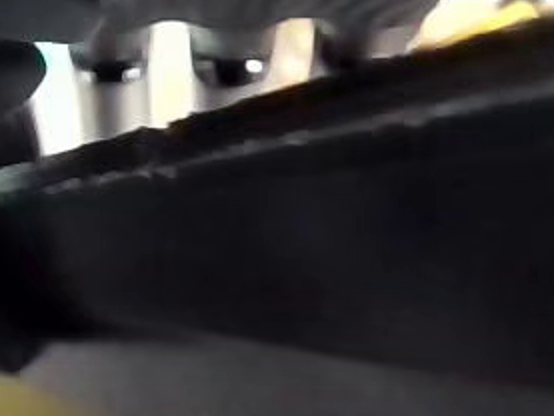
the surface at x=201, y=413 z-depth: 7.8 centimeters
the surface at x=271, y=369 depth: 7.3 centimeters
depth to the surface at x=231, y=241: 6.7 centimeters
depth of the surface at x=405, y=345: 6.3 centimeters
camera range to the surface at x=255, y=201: 6.3 centimeters
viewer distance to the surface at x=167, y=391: 8.2 centimeters
